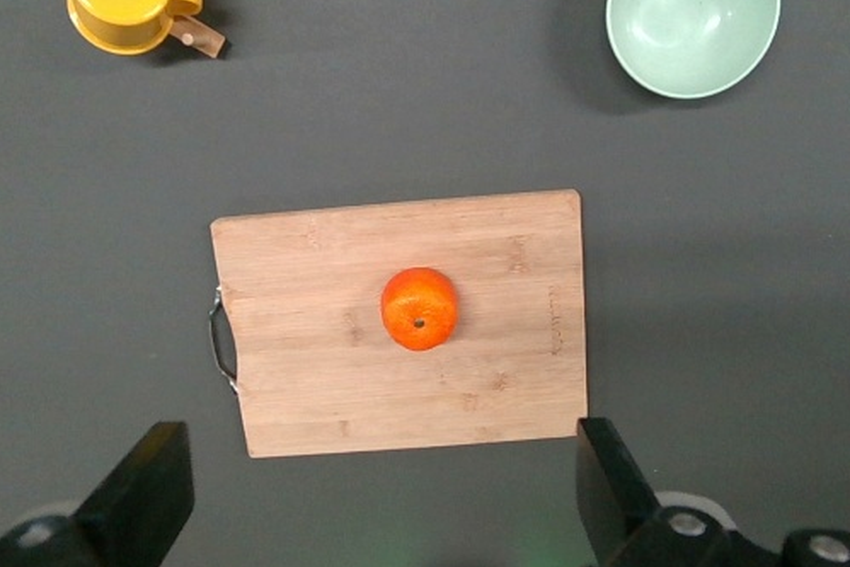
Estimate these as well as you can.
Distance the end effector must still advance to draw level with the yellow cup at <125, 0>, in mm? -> 313 mm.
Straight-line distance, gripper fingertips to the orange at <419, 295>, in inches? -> 15.1 in.
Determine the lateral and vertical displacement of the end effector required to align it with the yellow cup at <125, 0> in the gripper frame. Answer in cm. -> 20.2 cm left, then 18.5 cm up.
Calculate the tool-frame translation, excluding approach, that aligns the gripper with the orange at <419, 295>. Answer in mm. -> 3 mm right, then 39 mm down.
